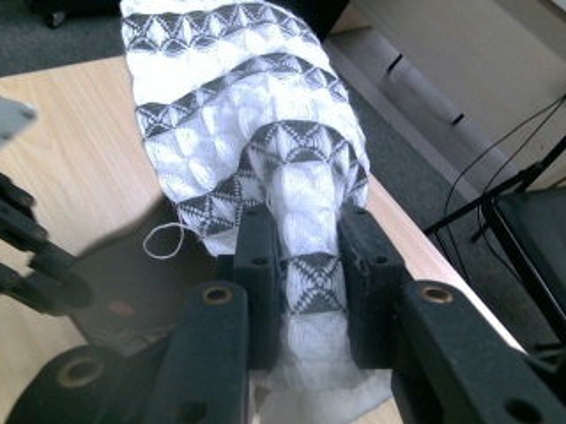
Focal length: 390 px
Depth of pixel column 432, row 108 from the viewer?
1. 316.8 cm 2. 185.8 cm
2.
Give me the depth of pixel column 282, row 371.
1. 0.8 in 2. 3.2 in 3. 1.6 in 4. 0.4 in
2.
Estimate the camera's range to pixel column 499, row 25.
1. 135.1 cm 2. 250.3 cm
1.
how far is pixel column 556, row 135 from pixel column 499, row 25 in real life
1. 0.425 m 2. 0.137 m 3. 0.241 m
1.
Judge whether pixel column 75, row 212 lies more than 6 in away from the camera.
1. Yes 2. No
1.
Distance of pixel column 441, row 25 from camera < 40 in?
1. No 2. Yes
1.
